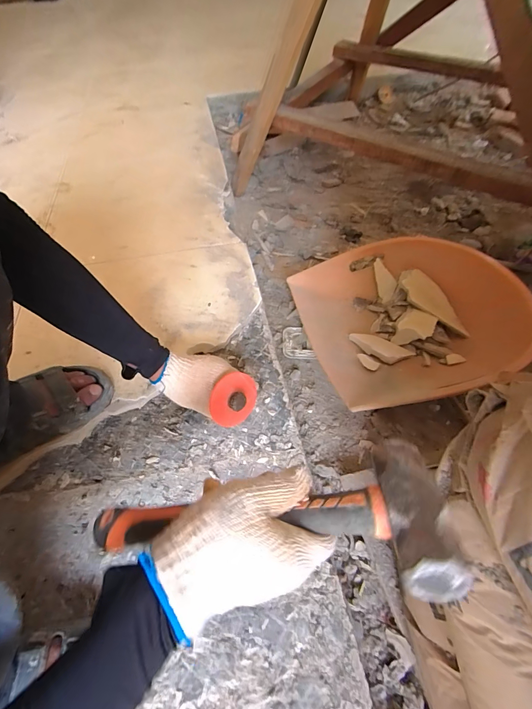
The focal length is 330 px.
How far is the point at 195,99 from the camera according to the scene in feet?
4.32

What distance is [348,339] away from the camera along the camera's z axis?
70.9cm

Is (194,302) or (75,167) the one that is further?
(75,167)

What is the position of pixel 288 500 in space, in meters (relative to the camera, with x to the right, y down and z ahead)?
(0.016, 0.109, 0.248)

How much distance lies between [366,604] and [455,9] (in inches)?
101.14

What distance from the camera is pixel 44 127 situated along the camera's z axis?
1180 millimetres

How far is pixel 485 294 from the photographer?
72.0 centimetres

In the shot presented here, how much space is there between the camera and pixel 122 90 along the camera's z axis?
1.36 metres

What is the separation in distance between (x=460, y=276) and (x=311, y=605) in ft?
2.26

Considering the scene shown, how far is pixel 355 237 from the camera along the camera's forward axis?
0.97 meters

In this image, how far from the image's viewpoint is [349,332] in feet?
2.42

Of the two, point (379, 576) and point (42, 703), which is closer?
point (42, 703)

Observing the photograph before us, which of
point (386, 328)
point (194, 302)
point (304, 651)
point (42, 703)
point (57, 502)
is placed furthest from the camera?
point (386, 328)

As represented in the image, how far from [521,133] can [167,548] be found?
5.751 ft

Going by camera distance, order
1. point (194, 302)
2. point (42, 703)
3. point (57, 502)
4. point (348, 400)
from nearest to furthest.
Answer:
point (42, 703)
point (57, 502)
point (348, 400)
point (194, 302)

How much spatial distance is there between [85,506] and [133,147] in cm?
112.3

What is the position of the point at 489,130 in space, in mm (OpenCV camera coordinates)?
(873, -886, 1336)

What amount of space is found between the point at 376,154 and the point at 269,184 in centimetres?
40.2

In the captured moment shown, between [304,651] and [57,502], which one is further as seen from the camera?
[57,502]

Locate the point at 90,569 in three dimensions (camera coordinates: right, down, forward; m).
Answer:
(-0.226, 0.276, 0.410)

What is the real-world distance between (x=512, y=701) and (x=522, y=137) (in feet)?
5.44

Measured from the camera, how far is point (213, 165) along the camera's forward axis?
990mm

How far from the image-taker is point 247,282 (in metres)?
0.69
